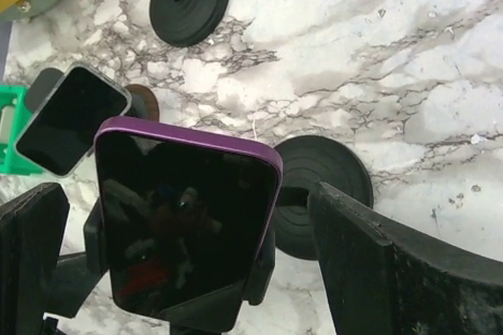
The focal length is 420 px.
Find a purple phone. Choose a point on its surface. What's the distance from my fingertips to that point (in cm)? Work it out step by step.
Where the fingertips would meet: at (184, 192), depth ≈ 14.9 cm
Purple phone: at (189, 195), depth ≈ 16.4 cm
Forward = object depth − fingertip depth = 16.4 − 14.9 = 1.5 cm
Right of the fingertips ≈ 0.1 cm
Down from the fingertips ≈ 0.3 cm
Straight-line distance = √(forward² + right² + down²) = √(1.5² + 0.1² + 0.3²) = 1.5 cm
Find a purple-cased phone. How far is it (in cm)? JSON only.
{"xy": [119, 124], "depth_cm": 15.1}
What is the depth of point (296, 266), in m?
0.390
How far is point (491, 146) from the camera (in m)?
0.311
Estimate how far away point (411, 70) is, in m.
0.352
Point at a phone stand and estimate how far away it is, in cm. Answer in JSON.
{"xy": [189, 0], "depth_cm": 48.4}
